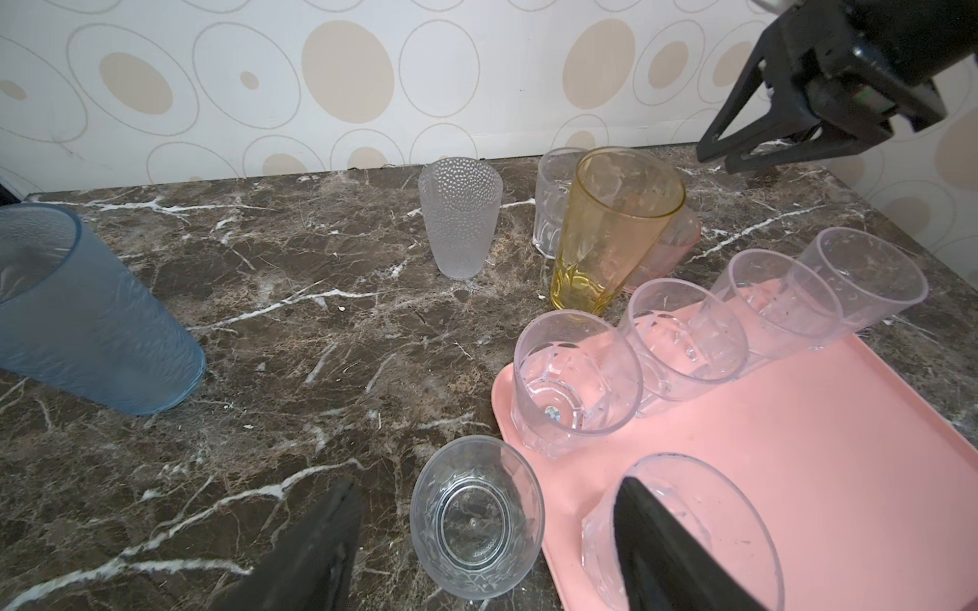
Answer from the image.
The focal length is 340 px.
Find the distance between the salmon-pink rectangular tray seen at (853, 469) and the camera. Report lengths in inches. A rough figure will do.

11 inches

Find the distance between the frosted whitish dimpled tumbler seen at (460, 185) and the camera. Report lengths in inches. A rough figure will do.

13 inches

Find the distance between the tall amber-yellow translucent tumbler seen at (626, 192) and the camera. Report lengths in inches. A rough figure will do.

12 inches

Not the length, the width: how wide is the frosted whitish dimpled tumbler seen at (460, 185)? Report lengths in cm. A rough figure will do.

7 centimetres

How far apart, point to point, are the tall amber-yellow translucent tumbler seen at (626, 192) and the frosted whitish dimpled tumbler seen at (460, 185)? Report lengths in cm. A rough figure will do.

15 centimetres

